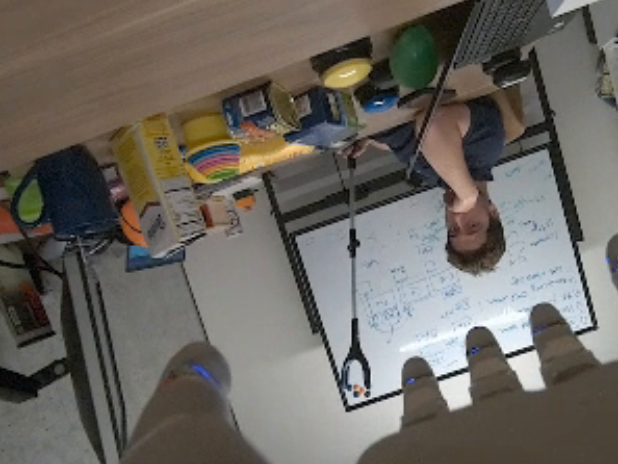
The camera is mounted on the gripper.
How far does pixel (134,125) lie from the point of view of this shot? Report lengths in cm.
68.3 cm
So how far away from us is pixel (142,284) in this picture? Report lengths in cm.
214.2 cm
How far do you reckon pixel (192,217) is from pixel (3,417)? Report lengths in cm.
98.5 cm
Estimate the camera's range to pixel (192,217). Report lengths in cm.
69.9 cm
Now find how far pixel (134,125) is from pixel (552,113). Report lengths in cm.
167.6 cm
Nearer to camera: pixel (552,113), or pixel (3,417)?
pixel (3,417)
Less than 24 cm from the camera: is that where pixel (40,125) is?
no
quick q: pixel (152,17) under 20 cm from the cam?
no
